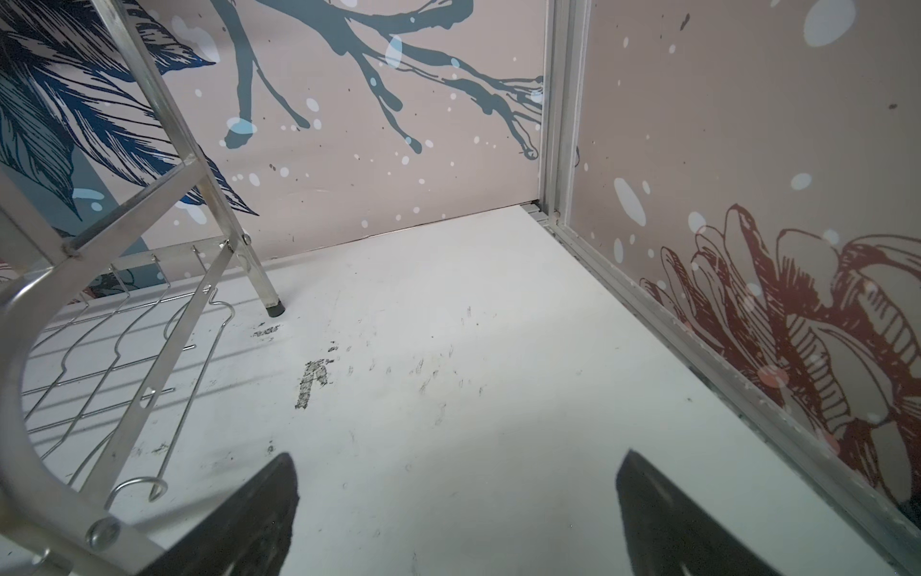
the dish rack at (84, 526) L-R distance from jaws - Left by 0.130 m
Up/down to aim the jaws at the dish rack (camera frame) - Down
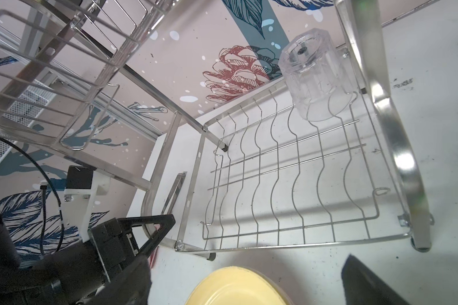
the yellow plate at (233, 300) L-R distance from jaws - Left by 0.016 m
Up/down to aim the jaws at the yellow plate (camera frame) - Down
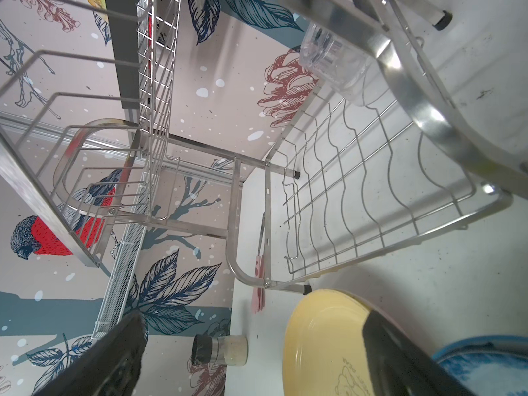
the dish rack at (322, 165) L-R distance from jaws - Right by 0.132 m
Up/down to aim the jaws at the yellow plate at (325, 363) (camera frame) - Down
